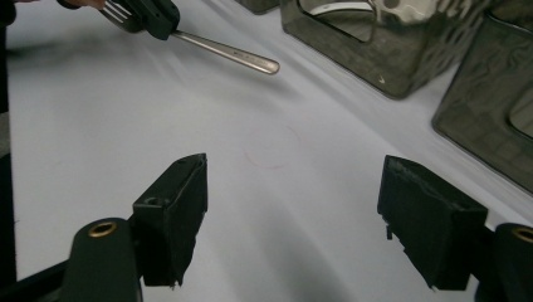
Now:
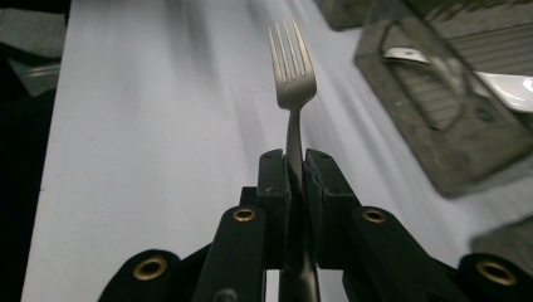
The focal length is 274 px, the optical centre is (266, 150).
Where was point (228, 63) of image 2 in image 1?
[173, 65]
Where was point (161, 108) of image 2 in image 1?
[121, 117]
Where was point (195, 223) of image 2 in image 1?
hidden
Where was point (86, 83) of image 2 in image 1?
[39, 121]
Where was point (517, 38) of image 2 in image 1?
out of view
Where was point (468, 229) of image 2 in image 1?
[426, 116]
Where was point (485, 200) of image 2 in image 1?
[431, 91]
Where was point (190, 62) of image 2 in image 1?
[137, 74]
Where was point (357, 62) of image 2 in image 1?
[286, 29]
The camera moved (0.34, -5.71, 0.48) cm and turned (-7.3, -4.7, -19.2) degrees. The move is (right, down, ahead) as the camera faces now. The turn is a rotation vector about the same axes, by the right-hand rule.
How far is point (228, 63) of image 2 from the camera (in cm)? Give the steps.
In image 1: (173, 65)
Lens distortion: small
Corrected for the turn = (173, 65) rotated by (7.3, 4.7, 19.2) degrees = (232, 4)
Shift in y = 4 − 63 = -59 px
Pixels from centre = 4 − 150 = -146 px
Depth = (focal length × move down − pixels from centre × move ahead) / shift = (274 × (-5.71) − (-146) × 0.48) / (-59) = (-1564.54 − (-70.08)) / (-59) = -1494.46 / (-59) = 25.3 cm
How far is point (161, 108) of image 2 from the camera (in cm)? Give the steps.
In image 1: (121, 117)
Lens distortion: small
Corrected for the turn = (121, 117) rotated by (7.3, 4.7, 19.2) degrees = (168, 41)
Shift in y = 41 − 108 = -67 px
Pixels from centre = 41 − 150 = -109 px
Depth = (focal length × move down − pixels from centre × move ahead) / shift = (274 × (-5.71) − (-109) × 0.48) / (-67) = (-1564.54 − (-52.32)) / (-67) = -1512.22 / (-67) = 22.6 cm
